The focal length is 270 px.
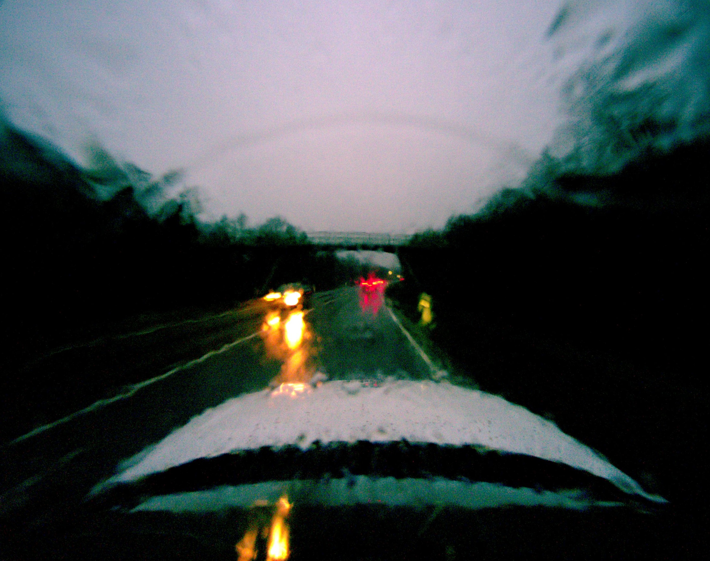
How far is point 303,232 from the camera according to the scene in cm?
2764

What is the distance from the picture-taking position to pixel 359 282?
3429 centimetres

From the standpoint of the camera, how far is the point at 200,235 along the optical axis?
24.2m

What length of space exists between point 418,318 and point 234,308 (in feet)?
38.6

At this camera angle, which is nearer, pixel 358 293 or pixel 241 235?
pixel 241 235

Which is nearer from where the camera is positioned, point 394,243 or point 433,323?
point 433,323

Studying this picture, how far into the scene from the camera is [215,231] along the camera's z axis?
24518mm

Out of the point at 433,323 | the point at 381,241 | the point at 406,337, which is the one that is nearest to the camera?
the point at 406,337

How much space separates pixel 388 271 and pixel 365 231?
60.2 ft

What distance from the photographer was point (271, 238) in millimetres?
29488

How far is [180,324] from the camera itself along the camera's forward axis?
9886 millimetres

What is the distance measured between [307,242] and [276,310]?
13.2 metres

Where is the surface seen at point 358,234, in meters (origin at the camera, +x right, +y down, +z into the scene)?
(-0.11, -4.92, 30.09)

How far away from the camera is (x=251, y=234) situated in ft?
84.8

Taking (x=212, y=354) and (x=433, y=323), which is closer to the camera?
(x=212, y=354)

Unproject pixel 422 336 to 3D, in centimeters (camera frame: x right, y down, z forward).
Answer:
(174, 158, 740)

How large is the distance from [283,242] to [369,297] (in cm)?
1305

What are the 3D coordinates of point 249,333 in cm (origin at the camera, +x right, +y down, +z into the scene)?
(-313, 153, 750)

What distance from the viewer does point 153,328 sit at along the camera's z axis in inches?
360

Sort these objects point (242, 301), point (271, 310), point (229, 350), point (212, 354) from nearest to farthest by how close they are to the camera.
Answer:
point (212, 354) < point (229, 350) < point (271, 310) < point (242, 301)

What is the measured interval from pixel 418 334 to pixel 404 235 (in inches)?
1007

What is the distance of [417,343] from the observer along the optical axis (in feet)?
20.8

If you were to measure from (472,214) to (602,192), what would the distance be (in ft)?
28.4
